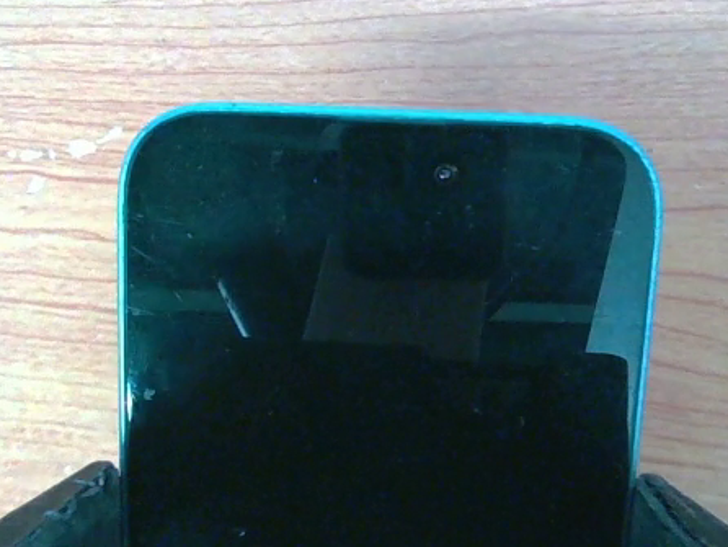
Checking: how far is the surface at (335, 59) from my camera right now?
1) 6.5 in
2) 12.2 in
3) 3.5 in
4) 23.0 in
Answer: 1
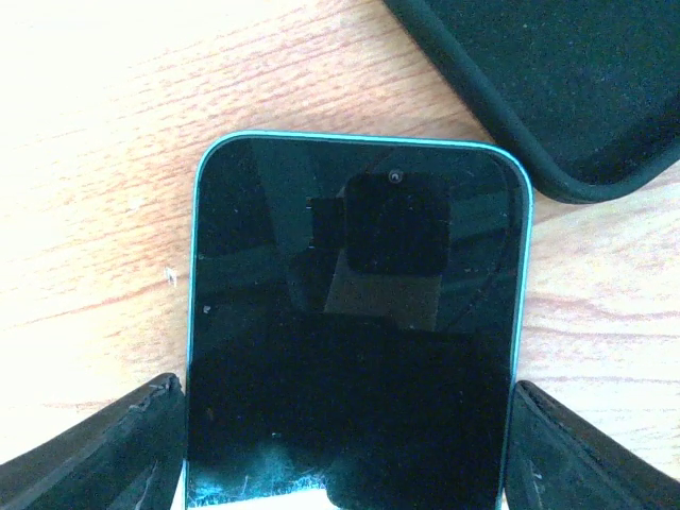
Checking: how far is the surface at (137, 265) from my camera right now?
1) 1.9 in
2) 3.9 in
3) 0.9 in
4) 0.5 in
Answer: 2
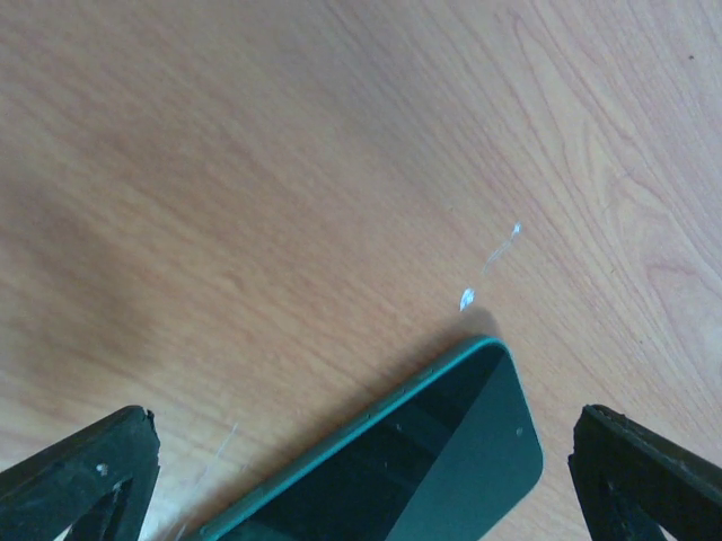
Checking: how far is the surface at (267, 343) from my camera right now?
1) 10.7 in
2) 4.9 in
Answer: 2
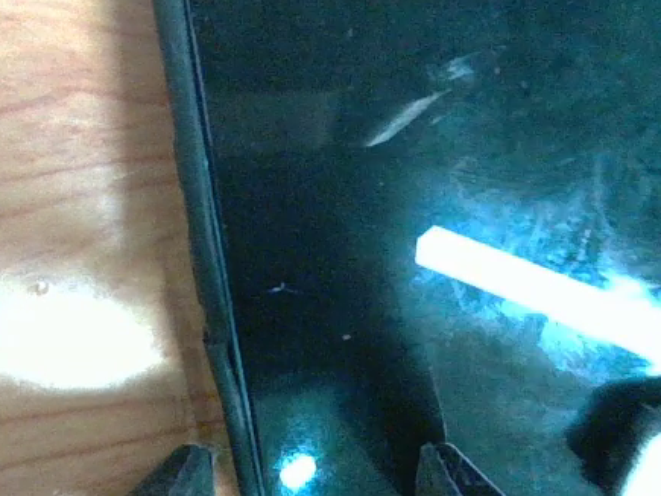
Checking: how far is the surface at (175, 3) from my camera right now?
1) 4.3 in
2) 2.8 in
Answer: 2
